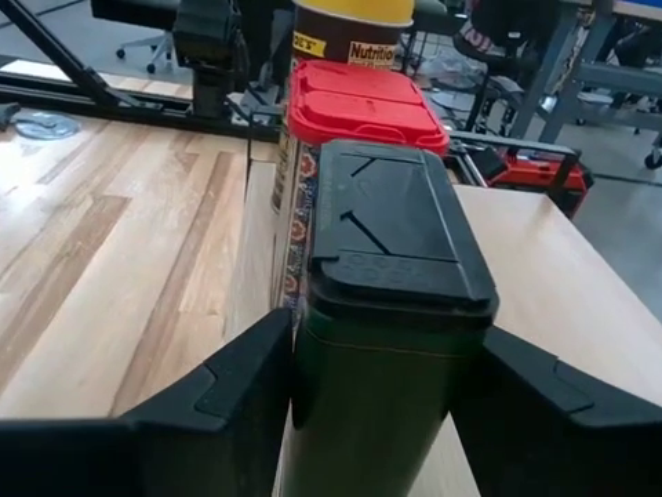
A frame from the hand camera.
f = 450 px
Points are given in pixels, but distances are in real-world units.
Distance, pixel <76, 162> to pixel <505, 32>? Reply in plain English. It's about 94.7 in.
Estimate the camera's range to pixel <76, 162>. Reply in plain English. I'd estimate 20.6 in.
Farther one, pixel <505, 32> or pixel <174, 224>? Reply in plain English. The farther one is pixel <505, 32>.
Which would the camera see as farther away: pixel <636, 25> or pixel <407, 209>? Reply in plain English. Pixel <636, 25>.
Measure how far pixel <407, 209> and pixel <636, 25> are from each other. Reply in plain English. It's about 123.6 in.
